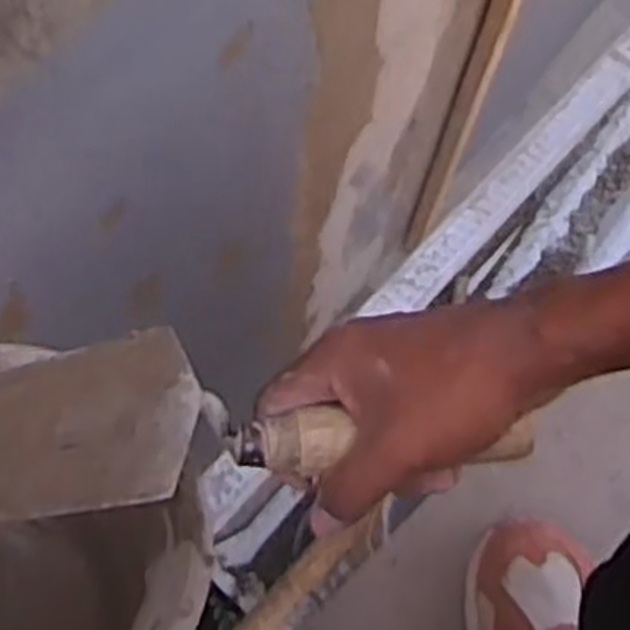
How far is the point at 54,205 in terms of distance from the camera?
935 mm

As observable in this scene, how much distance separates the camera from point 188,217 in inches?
49.29

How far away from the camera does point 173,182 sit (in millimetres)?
1146

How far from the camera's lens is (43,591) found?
0.731 metres

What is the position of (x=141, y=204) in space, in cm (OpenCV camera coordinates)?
(-19.0, -12.1, 110.8)

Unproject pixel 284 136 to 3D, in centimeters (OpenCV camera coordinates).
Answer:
(-4.0, -23.9, 136.8)

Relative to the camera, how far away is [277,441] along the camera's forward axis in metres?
0.474

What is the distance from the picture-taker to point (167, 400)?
1.490 ft

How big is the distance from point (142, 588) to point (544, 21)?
85.33 inches

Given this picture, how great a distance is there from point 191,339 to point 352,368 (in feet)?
3.725

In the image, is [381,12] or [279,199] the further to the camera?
[279,199]

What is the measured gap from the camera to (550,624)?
705 millimetres

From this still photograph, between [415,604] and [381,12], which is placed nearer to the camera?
[415,604]

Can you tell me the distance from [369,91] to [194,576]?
1042 mm

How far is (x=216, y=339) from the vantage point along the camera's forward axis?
1.648 metres

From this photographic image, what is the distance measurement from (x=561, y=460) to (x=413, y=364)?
1.229 feet

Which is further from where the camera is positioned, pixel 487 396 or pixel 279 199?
pixel 279 199

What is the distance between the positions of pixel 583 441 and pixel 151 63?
494mm

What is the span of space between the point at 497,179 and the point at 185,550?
45.9 cm

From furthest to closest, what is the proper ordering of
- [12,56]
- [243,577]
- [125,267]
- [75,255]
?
[243,577] → [125,267] → [75,255] → [12,56]

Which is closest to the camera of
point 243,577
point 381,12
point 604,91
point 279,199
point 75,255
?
point 604,91

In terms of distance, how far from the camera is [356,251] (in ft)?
7.402

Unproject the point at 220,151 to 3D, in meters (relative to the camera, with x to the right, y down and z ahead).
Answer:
(-0.111, -0.192, 1.194)
